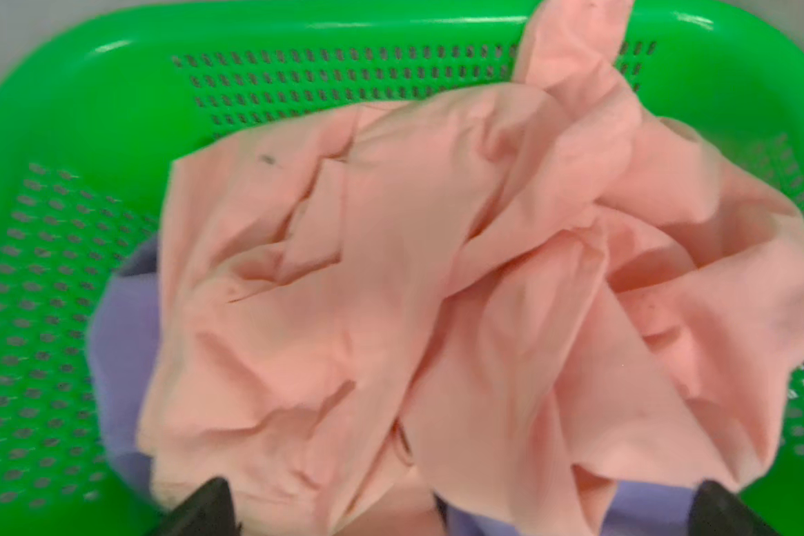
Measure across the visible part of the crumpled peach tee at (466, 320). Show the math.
True size ≈ 28.8 cm
Endpoints: (153, 460), (767, 186)
Apparent size = √((767 − 153)² + (460 − 186)²) = 672 px
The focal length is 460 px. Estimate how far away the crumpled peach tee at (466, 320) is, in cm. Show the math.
Depth = focal length × true size ÷ apparent size = 460 × 28.8 ÷ 672 = 19.7 cm
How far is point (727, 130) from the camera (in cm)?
24.0
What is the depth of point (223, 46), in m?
0.221
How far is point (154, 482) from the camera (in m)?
0.195
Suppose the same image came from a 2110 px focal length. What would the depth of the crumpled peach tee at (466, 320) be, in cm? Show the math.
Depth = focal length × true size ÷ apparent size = 2110 × 28.8 ÷ 672 = 90.4 cm
